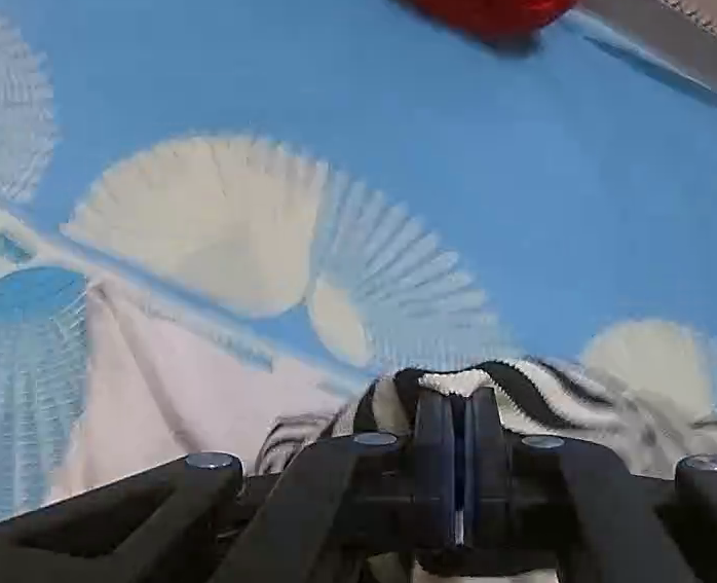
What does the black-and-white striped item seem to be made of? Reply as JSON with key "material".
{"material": "fabric"}
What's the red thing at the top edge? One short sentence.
It's a shiny red object, only partly in view, so I can't tell exactly what it is.
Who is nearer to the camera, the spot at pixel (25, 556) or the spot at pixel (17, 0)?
spot at pixel (25, 556)
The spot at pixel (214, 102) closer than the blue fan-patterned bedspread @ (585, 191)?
Yes
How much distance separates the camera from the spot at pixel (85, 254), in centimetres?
36.9
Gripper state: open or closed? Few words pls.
closed, or very nearly
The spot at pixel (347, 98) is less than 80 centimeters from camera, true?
Yes
